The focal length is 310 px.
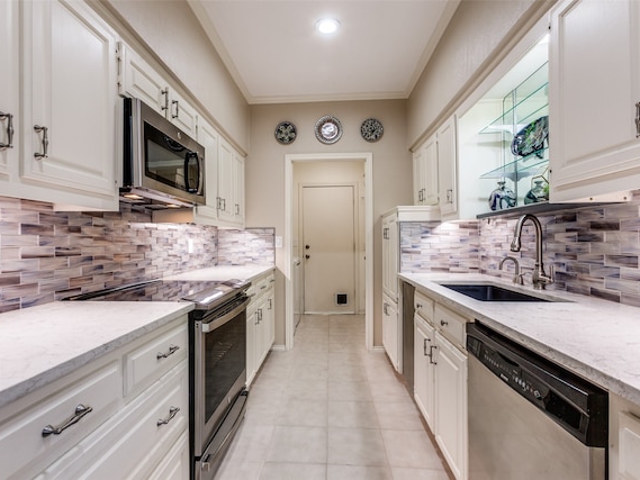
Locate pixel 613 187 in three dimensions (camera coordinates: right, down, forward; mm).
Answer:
(928, -167, 1004)

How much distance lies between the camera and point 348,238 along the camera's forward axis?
16.0 ft

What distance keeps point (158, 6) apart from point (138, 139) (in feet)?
2.65

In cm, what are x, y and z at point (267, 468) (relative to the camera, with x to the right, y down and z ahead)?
(-28, 120, 162)

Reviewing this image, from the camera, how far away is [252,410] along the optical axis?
2.14m

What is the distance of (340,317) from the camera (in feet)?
15.3

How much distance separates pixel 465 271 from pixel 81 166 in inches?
102

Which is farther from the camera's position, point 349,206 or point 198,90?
point 349,206

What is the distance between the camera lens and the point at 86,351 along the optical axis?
0.74m

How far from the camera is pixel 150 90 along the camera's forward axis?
1553 mm

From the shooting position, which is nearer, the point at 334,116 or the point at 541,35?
the point at 541,35

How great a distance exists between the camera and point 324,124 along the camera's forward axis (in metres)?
3.31

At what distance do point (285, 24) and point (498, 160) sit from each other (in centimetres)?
178

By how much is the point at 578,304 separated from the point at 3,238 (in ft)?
7.36

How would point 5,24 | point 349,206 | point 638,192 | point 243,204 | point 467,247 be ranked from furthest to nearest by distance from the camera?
point 349,206 > point 243,204 > point 467,247 > point 638,192 > point 5,24

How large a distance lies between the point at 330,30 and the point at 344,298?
3615 mm

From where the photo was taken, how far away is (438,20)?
7.18 feet

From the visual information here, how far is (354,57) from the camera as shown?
2.60 meters

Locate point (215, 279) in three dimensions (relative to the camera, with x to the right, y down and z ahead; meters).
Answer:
(-0.73, 0.27, 2.14)

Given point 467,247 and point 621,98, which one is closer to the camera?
point 621,98

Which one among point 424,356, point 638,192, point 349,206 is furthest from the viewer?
point 349,206

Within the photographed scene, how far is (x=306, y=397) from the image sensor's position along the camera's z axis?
233cm

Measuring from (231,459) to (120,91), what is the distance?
75.6 inches
